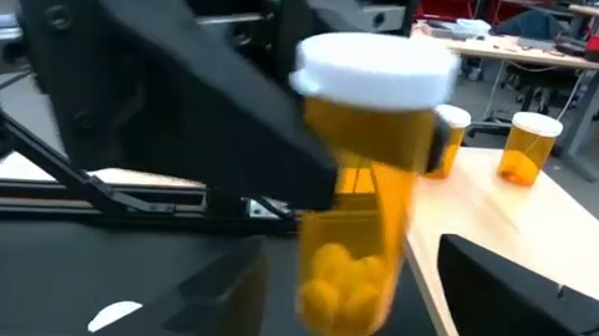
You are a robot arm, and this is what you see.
depth reading for point (310, 138) (centimetres): 7.1
depth reading for point (496, 107) (centimetres): 332.9
depth reading for point (173, 84) (centimetres): 8.3
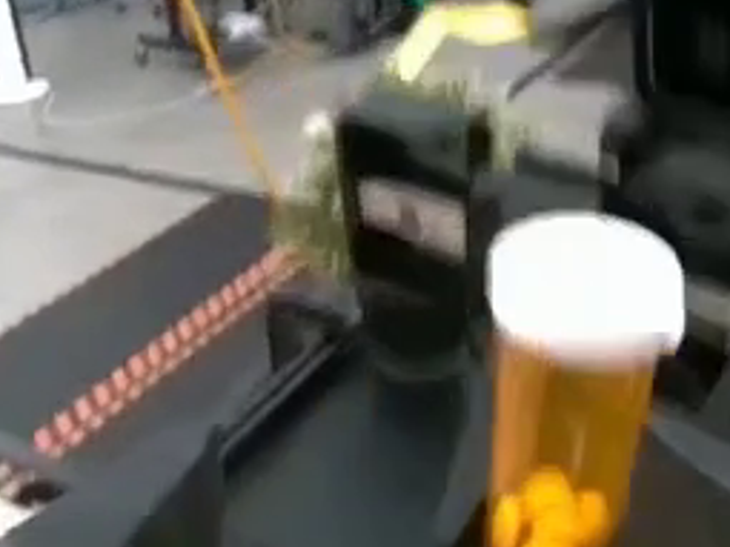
depth reading for point (144, 322) (centimetres): 237.9
depth reading for point (207, 118) (centimetres): 378.3
depth reading for point (722, 402) (centimetres): 16.7
